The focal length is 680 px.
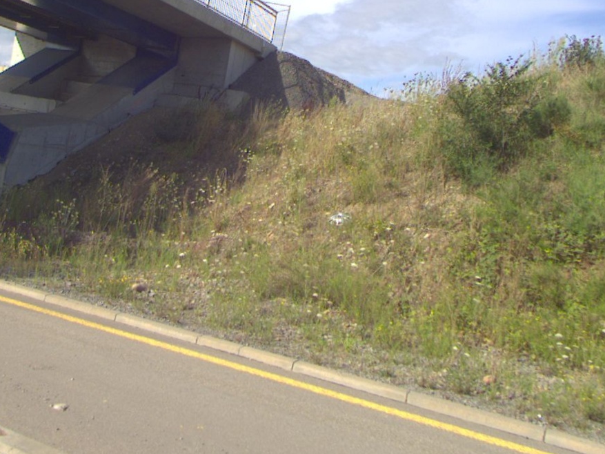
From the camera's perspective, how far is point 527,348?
7.95 meters

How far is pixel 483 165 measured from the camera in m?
11.6

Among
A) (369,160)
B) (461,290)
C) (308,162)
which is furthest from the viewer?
(308,162)

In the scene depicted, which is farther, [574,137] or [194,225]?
[194,225]

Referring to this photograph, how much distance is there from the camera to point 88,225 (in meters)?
12.2

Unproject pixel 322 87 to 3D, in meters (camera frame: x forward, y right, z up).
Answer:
(27.31, 0.74, 5.39)

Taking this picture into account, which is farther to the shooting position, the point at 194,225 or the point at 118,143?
the point at 118,143

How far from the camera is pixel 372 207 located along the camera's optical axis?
1186 cm

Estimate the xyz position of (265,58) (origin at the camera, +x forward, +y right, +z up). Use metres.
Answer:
(26.73, -1.49, 6.44)

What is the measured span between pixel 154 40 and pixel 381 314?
1918 centimetres

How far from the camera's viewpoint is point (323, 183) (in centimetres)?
1327

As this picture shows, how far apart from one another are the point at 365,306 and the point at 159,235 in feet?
15.1

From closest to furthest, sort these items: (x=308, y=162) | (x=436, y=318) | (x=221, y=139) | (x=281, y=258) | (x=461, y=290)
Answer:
(x=436, y=318)
(x=461, y=290)
(x=281, y=258)
(x=308, y=162)
(x=221, y=139)

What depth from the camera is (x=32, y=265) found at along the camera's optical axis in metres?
8.90

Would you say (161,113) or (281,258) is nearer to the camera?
(281,258)

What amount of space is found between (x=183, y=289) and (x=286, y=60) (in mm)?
18600

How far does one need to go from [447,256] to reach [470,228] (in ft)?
2.65

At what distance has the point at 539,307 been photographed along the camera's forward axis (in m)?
9.01

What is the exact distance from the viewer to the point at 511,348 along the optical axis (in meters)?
7.42

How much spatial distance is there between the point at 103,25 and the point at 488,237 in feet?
56.4

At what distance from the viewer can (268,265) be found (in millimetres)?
10534

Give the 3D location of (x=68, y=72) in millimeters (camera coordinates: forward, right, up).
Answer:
(27287, -9821, 6250)

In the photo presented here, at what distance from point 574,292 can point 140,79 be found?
19.1 meters
